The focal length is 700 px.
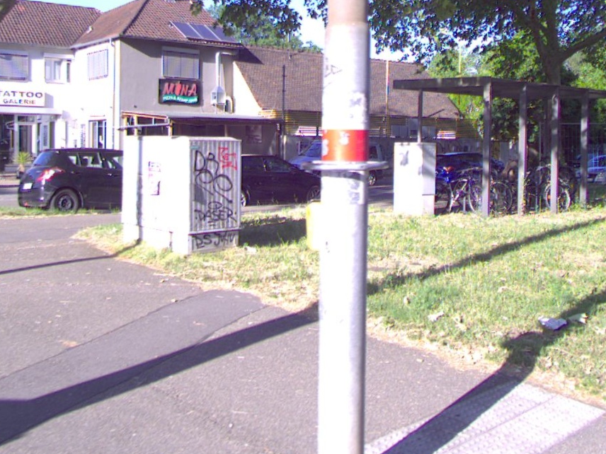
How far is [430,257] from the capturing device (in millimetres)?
8882

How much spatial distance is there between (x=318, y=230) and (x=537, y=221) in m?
4.42

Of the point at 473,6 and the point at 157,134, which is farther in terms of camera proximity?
the point at 473,6

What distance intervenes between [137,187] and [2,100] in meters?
31.2

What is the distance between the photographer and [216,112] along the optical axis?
35746 millimetres

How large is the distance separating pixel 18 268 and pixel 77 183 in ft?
23.4

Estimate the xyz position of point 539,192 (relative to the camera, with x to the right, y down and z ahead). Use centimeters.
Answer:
(516, -75, 1560)

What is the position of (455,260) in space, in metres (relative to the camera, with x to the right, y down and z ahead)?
(1.86, 0.38, 8.78)

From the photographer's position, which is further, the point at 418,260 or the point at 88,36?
the point at 88,36

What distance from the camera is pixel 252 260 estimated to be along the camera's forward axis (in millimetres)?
8044

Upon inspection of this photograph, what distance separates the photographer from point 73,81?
38508 millimetres

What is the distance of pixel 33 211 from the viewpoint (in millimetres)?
13551

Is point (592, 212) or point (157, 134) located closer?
point (157, 134)

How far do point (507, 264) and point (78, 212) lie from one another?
356 inches

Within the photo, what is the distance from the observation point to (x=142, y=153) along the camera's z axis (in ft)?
29.0

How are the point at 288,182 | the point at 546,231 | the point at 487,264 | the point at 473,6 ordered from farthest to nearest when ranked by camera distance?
the point at 473,6
the point at 288,182
the point at 546,231
the point at 487,264

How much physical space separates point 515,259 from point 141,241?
4.63 meters

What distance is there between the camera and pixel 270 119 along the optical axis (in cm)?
3270

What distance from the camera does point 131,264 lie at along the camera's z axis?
7.96 m

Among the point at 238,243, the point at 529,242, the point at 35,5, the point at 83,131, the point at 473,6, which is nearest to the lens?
the point at 238,243

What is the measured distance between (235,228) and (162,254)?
2417 millimetres

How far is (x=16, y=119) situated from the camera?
122 ft

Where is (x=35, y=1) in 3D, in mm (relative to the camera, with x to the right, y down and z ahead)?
(-16187, -13121, 40759)
